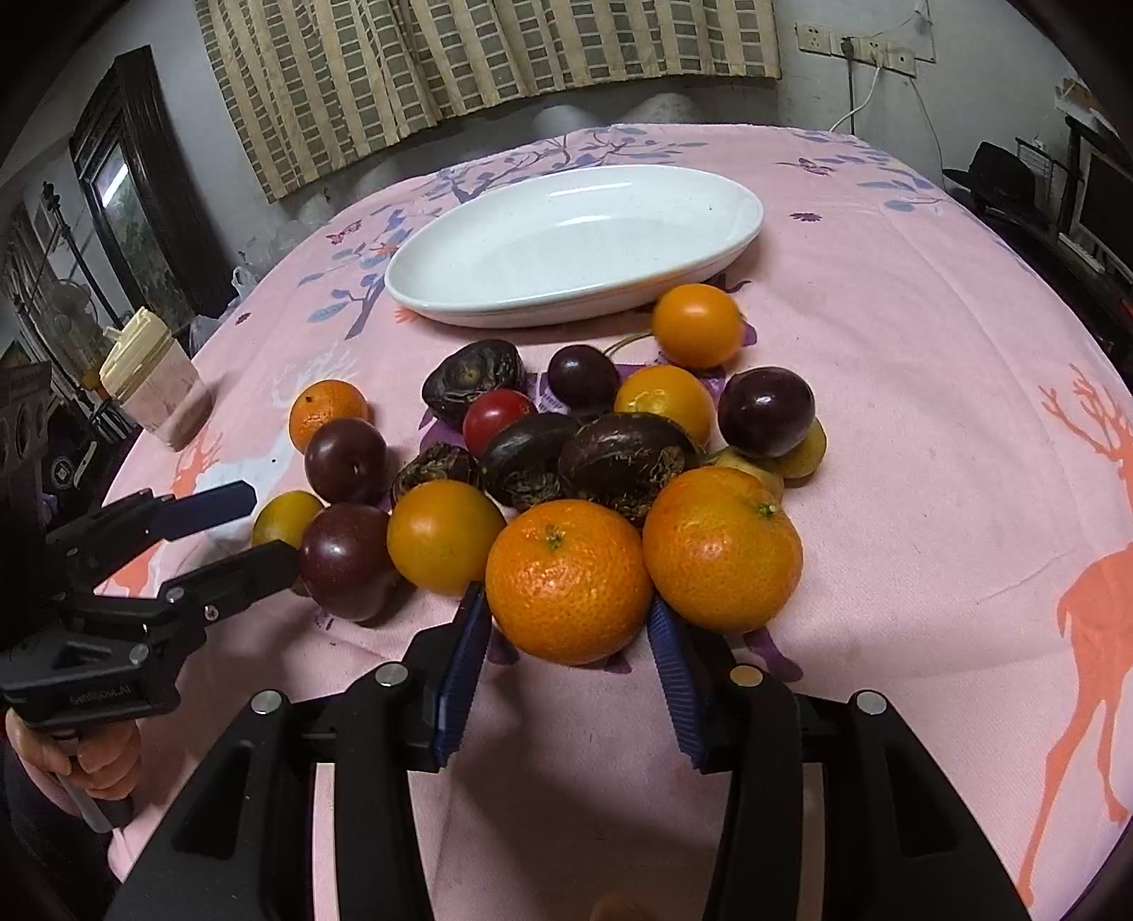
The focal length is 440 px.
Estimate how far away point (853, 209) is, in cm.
25.2
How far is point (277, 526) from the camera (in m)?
0.142
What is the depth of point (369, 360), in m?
0.249
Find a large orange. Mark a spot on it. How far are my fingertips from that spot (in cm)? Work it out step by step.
Where the fingertips would meet: at (572, 602), depth ≈ 12.9 cm
Large orange: at (568, 580), depth ≈ 10.0 cm
Forward = object depth − fingertip depth = 10.0 − 12.9 = -2.9 cm
Right of the fingertips ≈ -0.1 cm
Down from the fingertips ≈ -1.4 cm
Total distance = √(forward² + right² + down²) = √((-2.9)² + (-0.1)² + (-1.4)²) = 3.2 cm
